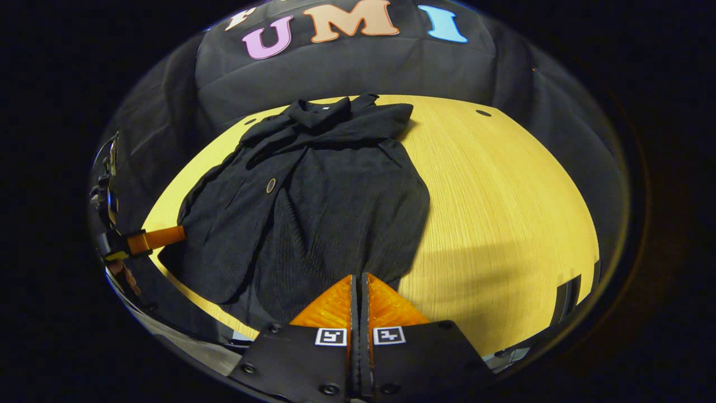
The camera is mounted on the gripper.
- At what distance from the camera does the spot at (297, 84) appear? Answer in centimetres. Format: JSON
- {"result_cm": 56.2}
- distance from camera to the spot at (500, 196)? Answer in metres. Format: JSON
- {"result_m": 0.188}
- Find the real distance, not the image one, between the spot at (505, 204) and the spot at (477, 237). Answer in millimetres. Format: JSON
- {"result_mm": 82}
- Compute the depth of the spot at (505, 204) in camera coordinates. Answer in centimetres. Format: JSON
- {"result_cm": 17.9}
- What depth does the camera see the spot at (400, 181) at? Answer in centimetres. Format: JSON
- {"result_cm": 21.5}
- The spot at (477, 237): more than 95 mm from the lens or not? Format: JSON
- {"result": true}
